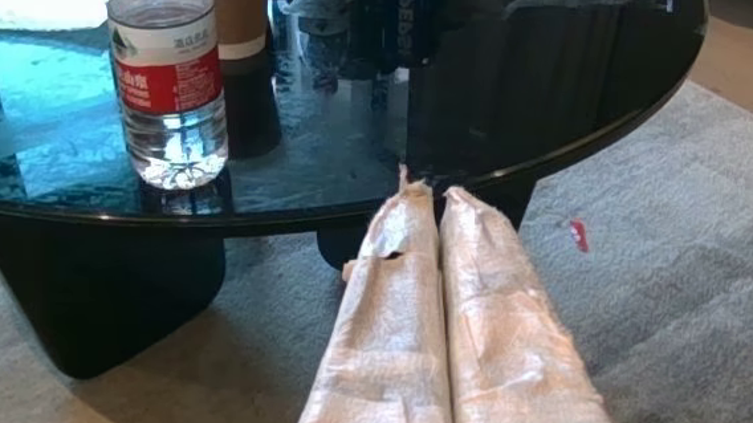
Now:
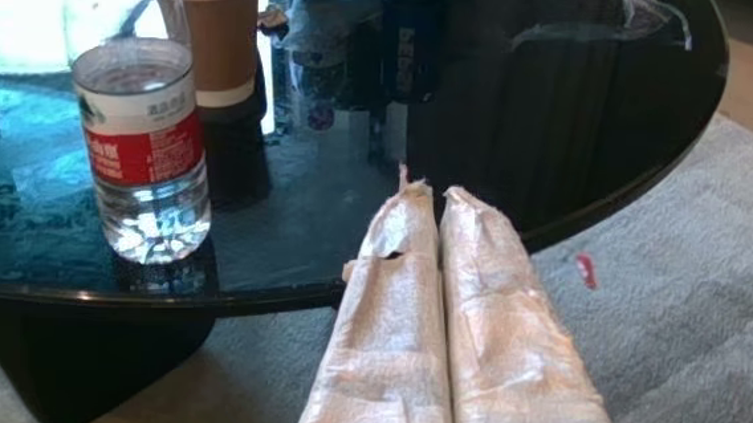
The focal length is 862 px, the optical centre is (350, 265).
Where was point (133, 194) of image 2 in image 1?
[161, 121]
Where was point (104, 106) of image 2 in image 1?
[135, 39]
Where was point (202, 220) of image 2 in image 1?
[220, 153]
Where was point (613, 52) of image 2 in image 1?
[602, 18]
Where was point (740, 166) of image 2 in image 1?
[728, 139]
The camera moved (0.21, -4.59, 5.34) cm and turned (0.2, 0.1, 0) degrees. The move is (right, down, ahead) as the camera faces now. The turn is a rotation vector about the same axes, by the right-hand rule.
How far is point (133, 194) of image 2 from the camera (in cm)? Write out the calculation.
Match in image 1: (161, 121)
Lens distortion: small
Without the rotation = (161, 121) rotated by (-0.2, -0.1, 0) degrees = (160, 124)
Shift in y = 124 - 194 = -70 px
Pixels from centre = 124 - 265 = -141 px
Depth = (focal length · move down - pixels from centre · move ahead) / shift = (862 · (-4.59) - (-141) · 5.34) / (-70) = (-3956.58 - (-752.94)) / (-70) = -3203.64 / (-70) = 45.8 cm
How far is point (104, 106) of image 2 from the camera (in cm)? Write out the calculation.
Match in image 1: (135, 39)
Lens distortion: small
Without the rotation = (135, 39) rotated by (-0.2, -0.1, 0) degrees = (134, 42)
Shift in y = 42 - 106 = -64 px
Pixels from centre = 42 - 265 = -223 px
Depth = (focal length · move down - pixels from centre · move ahead) / shift = (862 · (-4.59) - (-223) · 5.34) / (-64) = (-3956.58 - (-1190.82)) / (-64) = -2765.76 / (-64) = 43.2 cm
